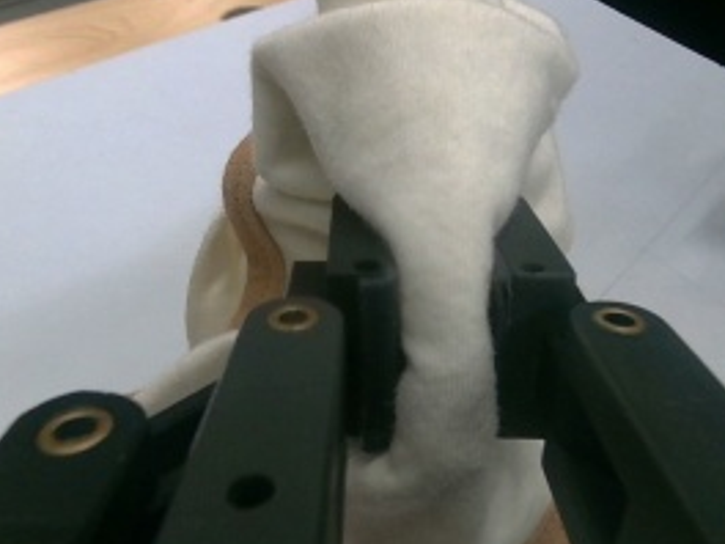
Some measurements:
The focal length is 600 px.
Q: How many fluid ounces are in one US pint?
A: One US pint is 16 US fluid ounces.
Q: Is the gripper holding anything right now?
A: Yes, it is pinching a fold of soft cream-colored fabric between its jaws.
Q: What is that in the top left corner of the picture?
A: It looks like a strip of light brown wood with visible grain.
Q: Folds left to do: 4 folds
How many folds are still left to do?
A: There are 4 folds left to do.
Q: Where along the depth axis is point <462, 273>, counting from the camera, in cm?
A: 8.8
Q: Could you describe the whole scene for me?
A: A dark gripper with brass-colored rings at its joints is seen up close, with soft cream fabric bunched between its jaws. The fabric has a brown strip along part of it, and behind it is a pale, smooth surface. A bit of light wood shows in the upper left.
